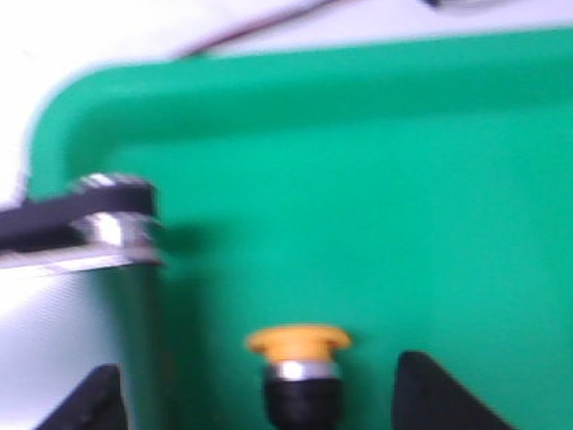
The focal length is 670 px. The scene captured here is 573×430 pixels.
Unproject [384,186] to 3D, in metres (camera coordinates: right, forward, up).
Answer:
(0.042, 0.294, 0.012)

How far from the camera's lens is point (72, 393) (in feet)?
0.33

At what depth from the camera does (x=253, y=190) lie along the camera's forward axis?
0.29m

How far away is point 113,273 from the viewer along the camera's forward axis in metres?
0.20

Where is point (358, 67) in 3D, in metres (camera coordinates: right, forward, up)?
(0.029, 0.278, 0.060)

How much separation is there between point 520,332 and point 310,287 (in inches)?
3.47

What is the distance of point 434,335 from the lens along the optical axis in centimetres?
27.9

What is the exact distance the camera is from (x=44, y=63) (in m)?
0.30

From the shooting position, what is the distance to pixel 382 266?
0.28 metres

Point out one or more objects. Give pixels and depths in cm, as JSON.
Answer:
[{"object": "green tray", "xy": [505, 230], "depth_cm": 29.4}]

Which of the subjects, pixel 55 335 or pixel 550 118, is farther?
pixel 550 118

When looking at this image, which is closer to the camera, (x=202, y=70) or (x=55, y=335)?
(x=55, y=335)

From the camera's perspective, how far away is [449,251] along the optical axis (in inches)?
11.38

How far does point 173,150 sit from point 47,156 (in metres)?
0.06

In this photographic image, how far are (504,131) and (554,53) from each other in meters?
0.04

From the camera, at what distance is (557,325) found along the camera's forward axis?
0.28 meters

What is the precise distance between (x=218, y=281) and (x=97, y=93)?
0.09 meters

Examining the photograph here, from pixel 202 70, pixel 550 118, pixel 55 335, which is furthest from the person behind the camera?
pixel 550 118
